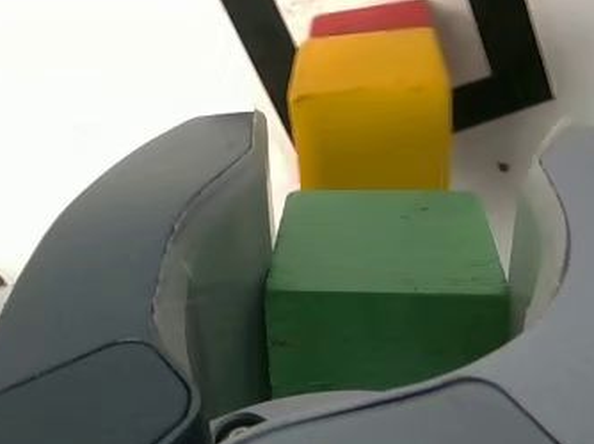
<question>Estimate how far from the lens the point at (x=457, y=341) is.</question>
<answer>Around 11.5 cm.</answer>
<question>Estimate depth: the yellow cube at pixel (x=370, y=112).</question>
<answer>17.8 cm, roughly.</answer>
<question>In this picture, how far from the camera is the point at (x=223, y=15)?</question>
<answer>Depth: 24.6 cm.</answer>
<question>how far away is the point at (x=253, y=43) from the camera in this shot</question>
<answer>25.2 cm from the camera.</answer>
<question>The point at (x=367, y=89) vs the point at (x=525, y=158): is the first one nearer the camera? Yes or no?</question>
<answer>yes</answer>
